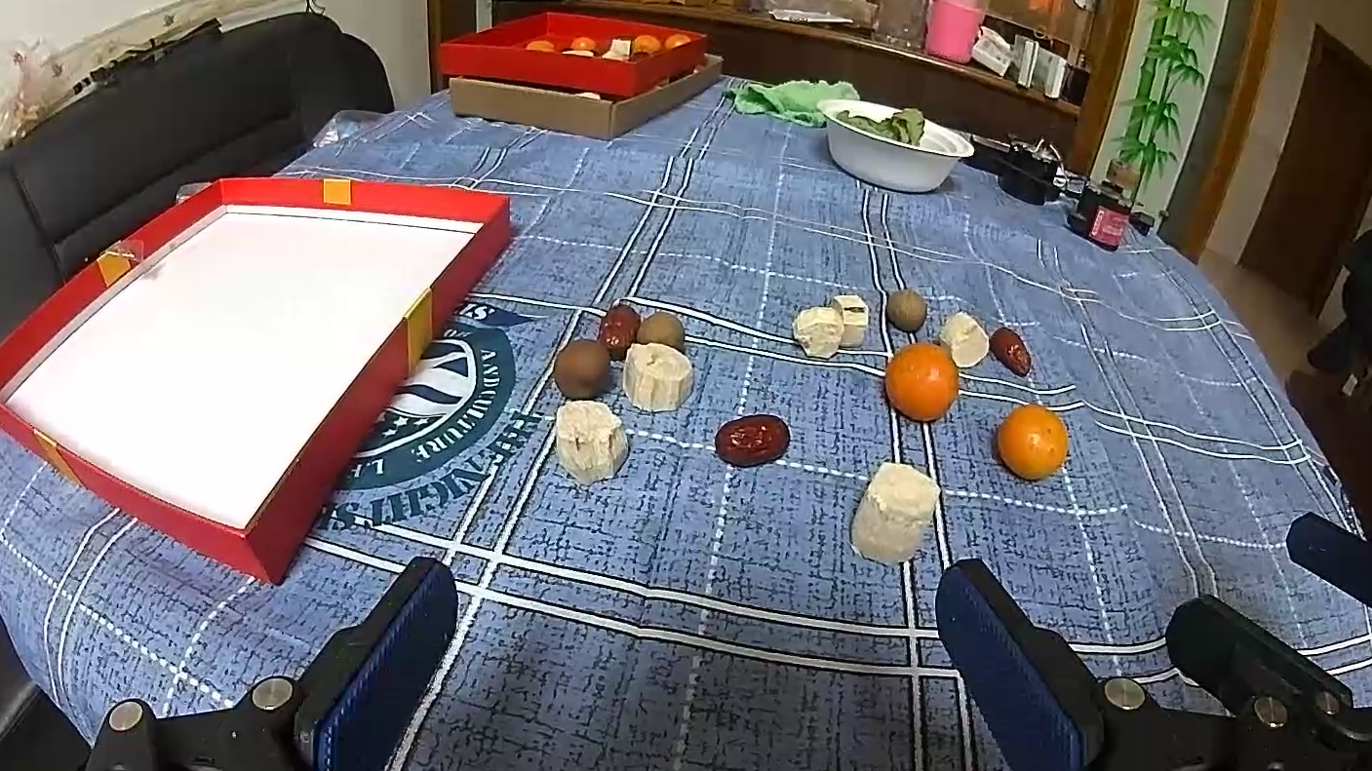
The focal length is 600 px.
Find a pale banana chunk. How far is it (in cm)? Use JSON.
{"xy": [896, 508], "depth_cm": 18.9}
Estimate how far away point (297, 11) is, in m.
1.007
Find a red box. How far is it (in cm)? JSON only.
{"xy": [381, 354], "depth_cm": 22.1}
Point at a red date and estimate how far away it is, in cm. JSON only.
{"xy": [744, 443], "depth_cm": 22.4}
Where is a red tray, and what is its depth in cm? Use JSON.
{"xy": [490, 55], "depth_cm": 52.4}
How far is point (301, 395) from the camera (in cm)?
22.5
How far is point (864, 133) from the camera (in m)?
0.444
